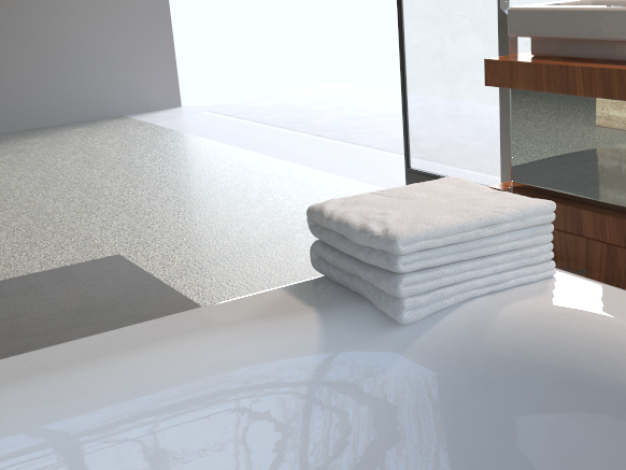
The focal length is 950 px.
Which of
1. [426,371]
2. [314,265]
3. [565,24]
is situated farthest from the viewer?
[565,24]

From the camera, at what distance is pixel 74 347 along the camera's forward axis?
56.2 inches

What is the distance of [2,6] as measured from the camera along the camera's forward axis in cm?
682

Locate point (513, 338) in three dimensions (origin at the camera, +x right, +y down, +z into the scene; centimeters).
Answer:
(30, 15, 141)

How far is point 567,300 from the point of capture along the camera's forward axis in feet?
4.77

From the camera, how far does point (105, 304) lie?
10.3 ft

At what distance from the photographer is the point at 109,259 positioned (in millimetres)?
3653

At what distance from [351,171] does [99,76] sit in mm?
3142

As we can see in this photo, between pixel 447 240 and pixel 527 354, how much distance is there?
0.21 metres

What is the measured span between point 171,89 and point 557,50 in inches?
203

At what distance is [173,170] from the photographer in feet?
17.1

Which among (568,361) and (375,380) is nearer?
(568,361)

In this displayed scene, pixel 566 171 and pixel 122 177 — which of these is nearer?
pixel 566 171

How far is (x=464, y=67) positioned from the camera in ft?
20.8

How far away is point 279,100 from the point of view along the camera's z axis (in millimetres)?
7567

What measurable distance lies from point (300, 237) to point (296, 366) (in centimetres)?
232

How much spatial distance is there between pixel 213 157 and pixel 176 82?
229cm

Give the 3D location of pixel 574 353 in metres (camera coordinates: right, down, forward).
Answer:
(0.37, 0.17, 1.34)

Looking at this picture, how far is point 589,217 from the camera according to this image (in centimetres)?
266

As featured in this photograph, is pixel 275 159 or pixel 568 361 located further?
pixel 275 159

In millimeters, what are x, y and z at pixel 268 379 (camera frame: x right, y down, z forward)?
(-66, 215, 1420)

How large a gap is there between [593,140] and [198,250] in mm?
1630

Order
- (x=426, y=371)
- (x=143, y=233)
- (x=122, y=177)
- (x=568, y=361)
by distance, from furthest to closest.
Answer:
(x=122, y=177)
(x=143, y=233)
(x=426, y=371)
(x=568, y=361)
